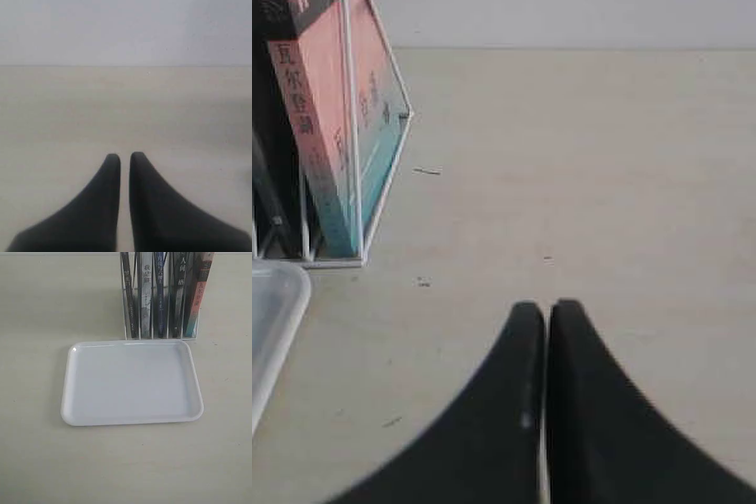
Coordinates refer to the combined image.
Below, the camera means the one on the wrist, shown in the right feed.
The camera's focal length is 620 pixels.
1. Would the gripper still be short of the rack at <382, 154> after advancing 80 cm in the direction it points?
no
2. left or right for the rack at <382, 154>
left
